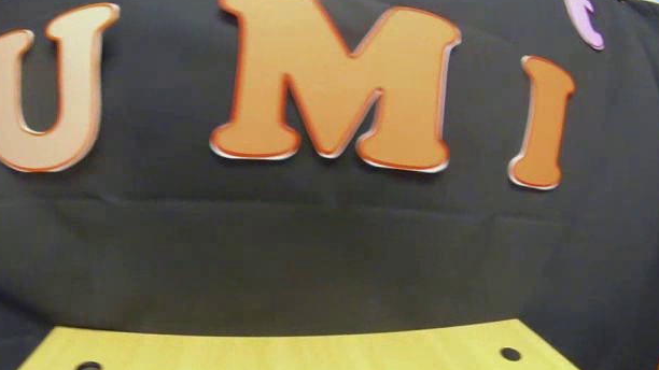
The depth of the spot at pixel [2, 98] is 14in.
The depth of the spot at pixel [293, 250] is 23in.
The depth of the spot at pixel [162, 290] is 21in.
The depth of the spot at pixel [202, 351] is 21in.
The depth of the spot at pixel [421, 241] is 24in.
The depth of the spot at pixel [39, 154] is 16in.
